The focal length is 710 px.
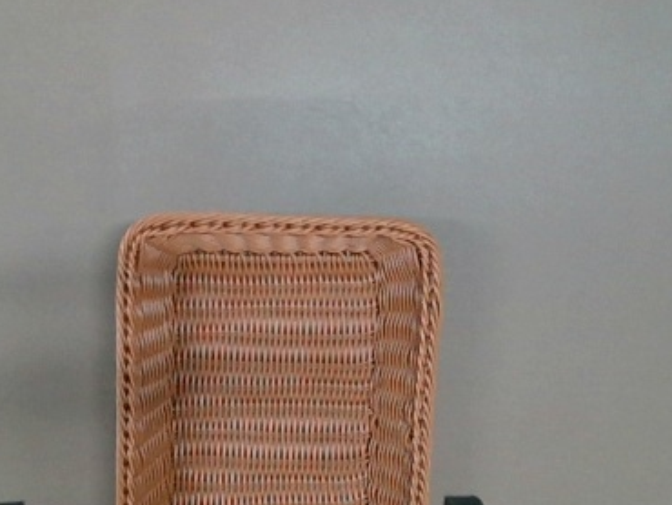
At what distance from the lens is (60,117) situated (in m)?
0.555

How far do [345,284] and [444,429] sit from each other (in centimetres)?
15.6

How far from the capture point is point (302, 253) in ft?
1.910

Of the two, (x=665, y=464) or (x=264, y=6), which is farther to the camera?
(x=665, y=464)

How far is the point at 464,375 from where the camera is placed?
2.012ft

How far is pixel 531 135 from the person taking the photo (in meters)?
0.597

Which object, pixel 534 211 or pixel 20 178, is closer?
pixel 20 178

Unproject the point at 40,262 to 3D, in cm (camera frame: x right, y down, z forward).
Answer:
(-24.5, 0.8, 56.6)

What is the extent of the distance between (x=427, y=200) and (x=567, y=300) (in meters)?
0.149

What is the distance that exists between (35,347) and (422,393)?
321 millimetres

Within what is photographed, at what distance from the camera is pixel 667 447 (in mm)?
640

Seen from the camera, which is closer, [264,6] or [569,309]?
[264,6]

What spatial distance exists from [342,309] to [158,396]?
6.56 inches

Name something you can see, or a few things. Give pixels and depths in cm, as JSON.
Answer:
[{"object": "reddish-brown basket", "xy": [280, 425], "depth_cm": 59.6}]

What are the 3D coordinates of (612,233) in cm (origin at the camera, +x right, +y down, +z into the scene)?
(23.4, -1.6, 61.3)

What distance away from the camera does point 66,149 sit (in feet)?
1.831

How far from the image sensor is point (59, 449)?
1.916 feet

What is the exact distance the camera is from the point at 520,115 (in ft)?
1.949
